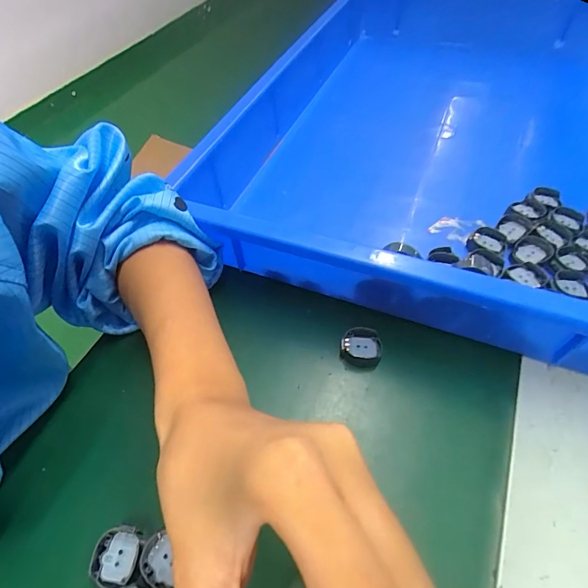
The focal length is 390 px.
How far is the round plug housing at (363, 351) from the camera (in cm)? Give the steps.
Opposite edges: (360, 327), (360, 369)
Actual size ≈ 3.1 cm
Size in the image = 369 - 327 = 42 px
Distance from the camera = focal length * actual size / size in the image = 390 * 3.1 / 42 = 28.8 cm
